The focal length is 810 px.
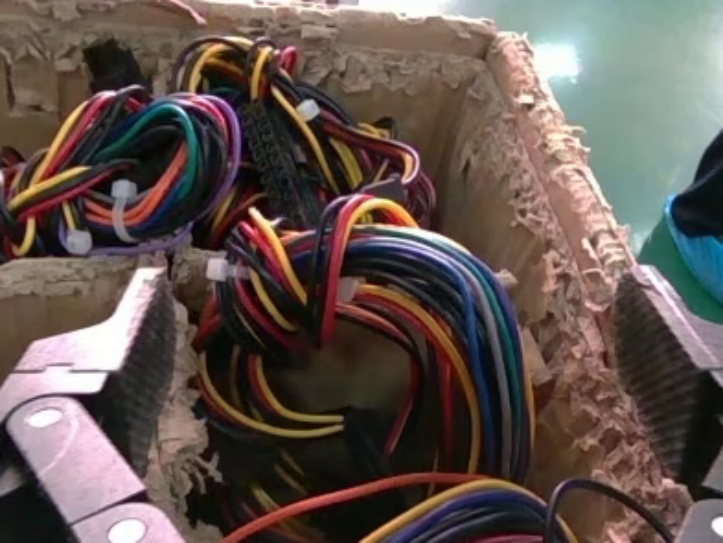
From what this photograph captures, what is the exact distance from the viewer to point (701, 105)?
205.8 cm

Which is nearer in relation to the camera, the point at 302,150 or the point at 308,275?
the point at 308,275

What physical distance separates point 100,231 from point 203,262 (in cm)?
2.6

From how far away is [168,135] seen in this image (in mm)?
188

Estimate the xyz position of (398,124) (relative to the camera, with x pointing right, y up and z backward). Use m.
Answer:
(0.011, 0.047, -0.257)

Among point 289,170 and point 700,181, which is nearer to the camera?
point 289,170

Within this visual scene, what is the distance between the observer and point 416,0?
7.008 ft

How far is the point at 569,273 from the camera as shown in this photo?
20.3 centimetres

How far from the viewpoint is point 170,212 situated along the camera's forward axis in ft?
0.604

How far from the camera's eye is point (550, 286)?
20.9 cm

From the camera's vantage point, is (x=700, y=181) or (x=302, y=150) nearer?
(x=302, y=150)

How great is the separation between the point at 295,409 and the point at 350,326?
0.029 m

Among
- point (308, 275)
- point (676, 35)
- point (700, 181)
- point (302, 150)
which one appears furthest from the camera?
point (676, 35)

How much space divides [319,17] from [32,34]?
0.082 m

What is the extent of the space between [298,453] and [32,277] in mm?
76

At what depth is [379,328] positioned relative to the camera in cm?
18.2

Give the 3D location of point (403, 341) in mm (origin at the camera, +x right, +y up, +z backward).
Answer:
(9, -16, -184)

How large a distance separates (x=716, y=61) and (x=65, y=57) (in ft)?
7.555

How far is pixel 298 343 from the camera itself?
0.186 meters

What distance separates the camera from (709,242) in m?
1.594

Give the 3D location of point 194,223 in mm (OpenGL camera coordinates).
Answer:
(-41, 12, -193)

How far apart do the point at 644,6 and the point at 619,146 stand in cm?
71.2

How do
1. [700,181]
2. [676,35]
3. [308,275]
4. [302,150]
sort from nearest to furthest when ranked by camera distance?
1. [308,275]
2. [302,150]
3. [700,181]
4. [676,35]
